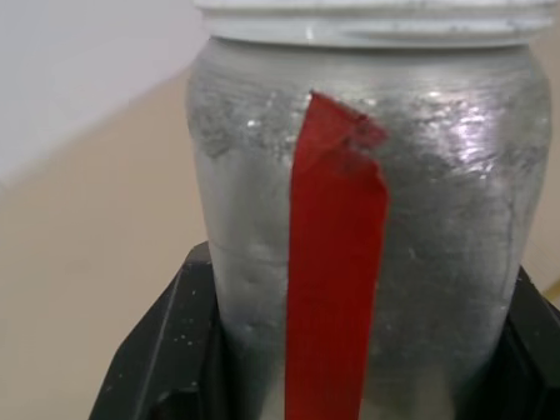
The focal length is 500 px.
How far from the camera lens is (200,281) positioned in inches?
2.89

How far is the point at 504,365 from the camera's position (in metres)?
0.064

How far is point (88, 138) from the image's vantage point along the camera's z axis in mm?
409

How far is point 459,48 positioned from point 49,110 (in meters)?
0.409

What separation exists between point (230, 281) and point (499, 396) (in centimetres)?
4.0

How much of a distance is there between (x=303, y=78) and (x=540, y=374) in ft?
0.151

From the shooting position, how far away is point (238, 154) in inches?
2.25

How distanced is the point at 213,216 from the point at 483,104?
0.034 metres

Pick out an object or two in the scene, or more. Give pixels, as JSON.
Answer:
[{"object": "open jar", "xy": [370, 233]}]

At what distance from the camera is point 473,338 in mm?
60

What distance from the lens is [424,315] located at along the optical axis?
0.186 ft

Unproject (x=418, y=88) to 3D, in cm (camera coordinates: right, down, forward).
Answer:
(1.5, -1.3, 5.4)

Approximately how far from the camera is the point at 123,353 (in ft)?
0.206

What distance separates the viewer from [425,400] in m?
0.062

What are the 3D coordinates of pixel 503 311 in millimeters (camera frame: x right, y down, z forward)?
(29, 13, 63)
